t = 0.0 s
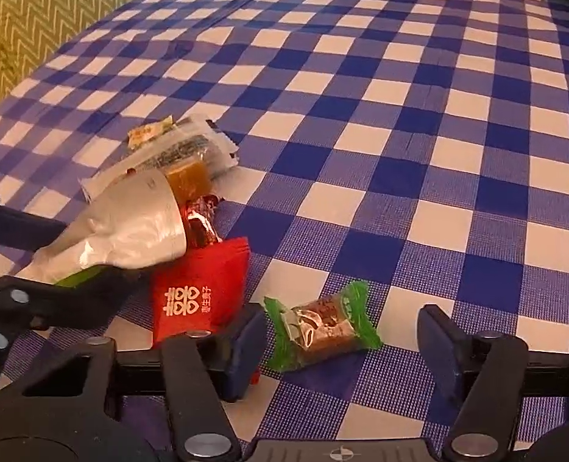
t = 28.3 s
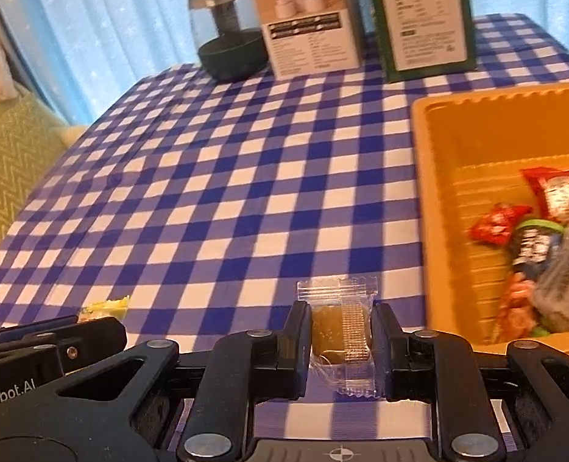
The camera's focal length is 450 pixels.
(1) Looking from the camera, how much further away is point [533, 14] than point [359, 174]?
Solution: The gap is 25.8 cm.
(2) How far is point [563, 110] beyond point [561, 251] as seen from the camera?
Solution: Looks like 8.9 cm.
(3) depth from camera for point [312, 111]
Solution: Somewhere near 56.5 cm.
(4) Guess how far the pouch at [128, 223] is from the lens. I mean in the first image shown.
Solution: Approximately 19.9 cm.
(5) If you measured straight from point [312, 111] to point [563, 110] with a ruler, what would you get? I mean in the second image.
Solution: About 30.9 cm, straight-line.
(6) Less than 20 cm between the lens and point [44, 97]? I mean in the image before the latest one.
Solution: no
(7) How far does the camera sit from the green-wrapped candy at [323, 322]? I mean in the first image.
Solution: The depth is 17.0 cm.
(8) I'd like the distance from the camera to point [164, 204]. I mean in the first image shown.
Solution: It's about 20.1 cm away.
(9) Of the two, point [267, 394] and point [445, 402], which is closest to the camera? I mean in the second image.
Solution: The nearer one is point [445, 402].
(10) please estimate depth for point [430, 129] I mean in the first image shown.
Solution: I'd estimate 25.9 cm.
